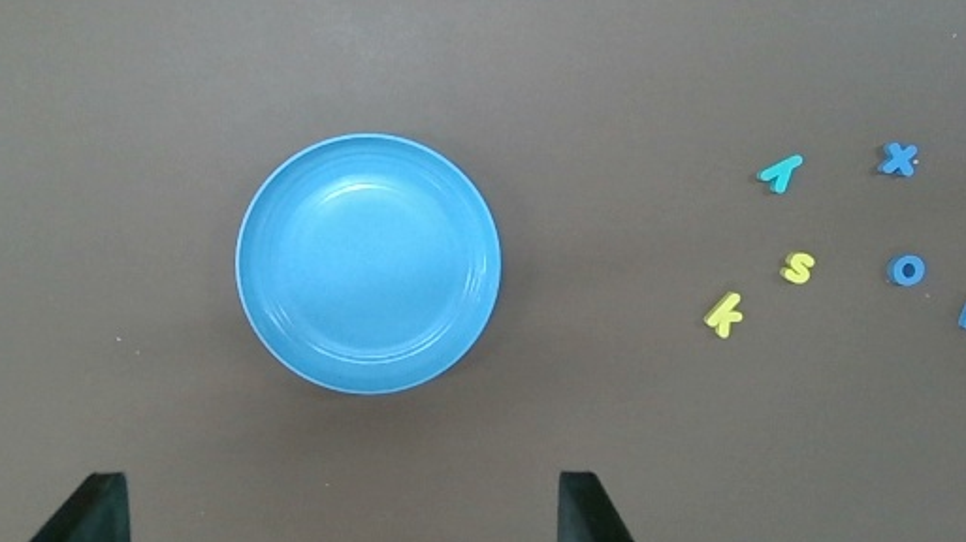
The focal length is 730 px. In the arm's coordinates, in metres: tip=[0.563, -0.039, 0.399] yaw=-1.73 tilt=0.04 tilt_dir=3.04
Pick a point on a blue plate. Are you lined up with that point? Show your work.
Blue plate: at (370, 260)
Where the gripper would land: (377, 228)
Offset right in the image: about -0.006 m
Offset up in the image: about -0.025 m
Image right, in the arm's axes = (cos(yaw), sin(yaw)) = (cos(-1.73), sin(-1.73)) = (-0.159, -0.987)
Image up, in the arm's axes = (-sin(yaw), cos(yaw)) = (0.987, -0.159)
Move = offset right * image right + offset up * image up = -0.006 * (-0.159, -0.987) + (-0.025) * (0.987, -0.159) = (-0.024, 0.010) m
Goal = tip + move = (0.563, -0.039) + (-0.024, 0.010) = (0.539, -0.029) m
Length of the move = sqrt((-0.024)^2 + 0.010^2) = 0.026 m
Lined up (within 0.02 m)? 0.026 >= 0.02, so no
